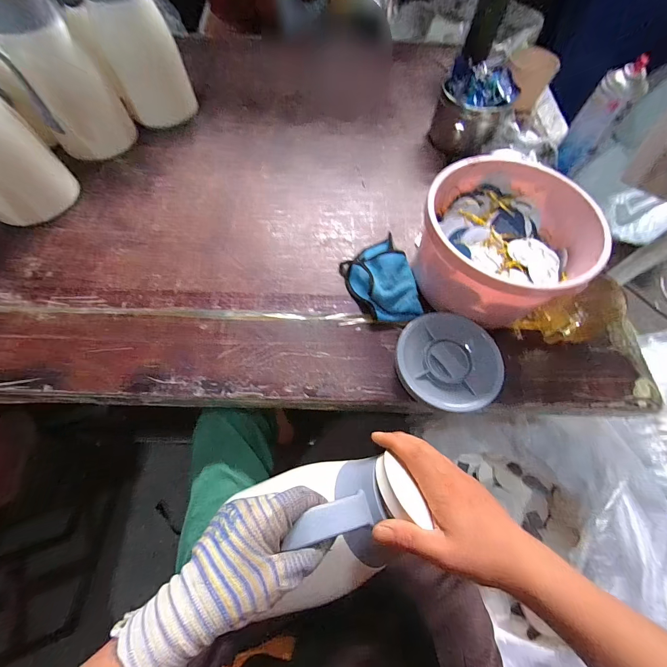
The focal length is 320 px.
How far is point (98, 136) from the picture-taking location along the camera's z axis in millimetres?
588

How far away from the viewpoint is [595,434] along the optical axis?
1.781ft

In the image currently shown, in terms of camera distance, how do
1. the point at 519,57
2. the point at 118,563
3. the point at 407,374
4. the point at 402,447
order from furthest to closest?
the point at 118,563, the point at 519,57, the point at 407,374, the point at 402,447

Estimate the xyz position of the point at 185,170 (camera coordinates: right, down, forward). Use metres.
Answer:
(-0.281, -0.310, 0.607)

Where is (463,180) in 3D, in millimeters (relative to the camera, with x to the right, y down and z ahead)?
(189, -222, 464)

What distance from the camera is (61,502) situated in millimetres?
1003

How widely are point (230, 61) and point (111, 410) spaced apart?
1.035 m

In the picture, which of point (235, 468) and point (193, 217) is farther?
point (193, 217)

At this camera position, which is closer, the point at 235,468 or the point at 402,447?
the point at 402,447

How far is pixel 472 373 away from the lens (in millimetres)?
416

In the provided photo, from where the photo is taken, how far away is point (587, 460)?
0.520 meters

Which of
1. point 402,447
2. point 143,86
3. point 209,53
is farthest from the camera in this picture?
point 209,53

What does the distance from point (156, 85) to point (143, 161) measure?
15.9 cm

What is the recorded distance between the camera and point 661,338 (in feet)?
2.802

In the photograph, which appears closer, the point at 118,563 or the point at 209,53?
the point at 209,53

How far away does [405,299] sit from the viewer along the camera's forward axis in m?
0.475

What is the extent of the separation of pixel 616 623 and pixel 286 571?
0.238m

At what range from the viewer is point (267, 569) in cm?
23.1

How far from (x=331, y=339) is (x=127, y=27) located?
2.162 feet

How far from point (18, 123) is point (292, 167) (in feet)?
1.362

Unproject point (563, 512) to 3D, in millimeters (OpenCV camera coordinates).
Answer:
(478, 372, 665)

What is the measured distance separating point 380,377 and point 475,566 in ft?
0.782

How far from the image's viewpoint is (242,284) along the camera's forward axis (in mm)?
502
